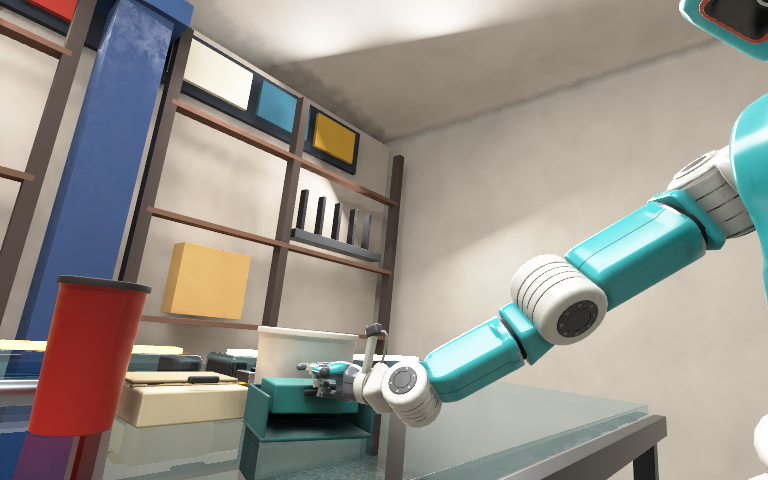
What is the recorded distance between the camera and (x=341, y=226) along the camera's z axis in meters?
3.407

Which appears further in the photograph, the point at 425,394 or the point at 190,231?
the point at 190,231

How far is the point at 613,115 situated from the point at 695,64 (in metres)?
0.487

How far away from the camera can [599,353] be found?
95.84 inches

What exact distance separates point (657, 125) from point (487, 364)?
2.707 m

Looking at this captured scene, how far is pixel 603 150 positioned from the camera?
2.688 metres

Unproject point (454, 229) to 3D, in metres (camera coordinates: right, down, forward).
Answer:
(0.569, -0.085, 3.317)

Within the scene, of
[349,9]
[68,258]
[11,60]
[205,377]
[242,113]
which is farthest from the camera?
[242,113]

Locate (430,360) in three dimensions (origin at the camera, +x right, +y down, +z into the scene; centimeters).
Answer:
(5.5, 14.2, 48.5)

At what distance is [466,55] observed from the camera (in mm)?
2735

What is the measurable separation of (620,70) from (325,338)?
2.945 meters

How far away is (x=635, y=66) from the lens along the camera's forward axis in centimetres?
267.7

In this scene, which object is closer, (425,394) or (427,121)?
(425,394)

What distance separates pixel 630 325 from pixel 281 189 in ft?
7.910

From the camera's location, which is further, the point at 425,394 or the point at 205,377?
the point at 205,377

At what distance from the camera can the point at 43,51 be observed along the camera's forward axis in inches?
72.17

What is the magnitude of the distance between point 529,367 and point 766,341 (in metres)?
1.187

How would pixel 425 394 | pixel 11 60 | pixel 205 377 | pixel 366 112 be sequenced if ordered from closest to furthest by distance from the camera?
pixel 425 394 → pixel 205 377 → pixel 11 60 → pixel 366 112

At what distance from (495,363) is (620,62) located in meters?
2.913

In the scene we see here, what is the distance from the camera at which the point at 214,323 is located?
7.390 feet

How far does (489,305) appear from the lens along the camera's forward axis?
2.966 metres

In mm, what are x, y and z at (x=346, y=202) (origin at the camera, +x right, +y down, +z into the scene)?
(-317, -317, 3472)

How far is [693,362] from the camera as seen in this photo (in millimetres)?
2140
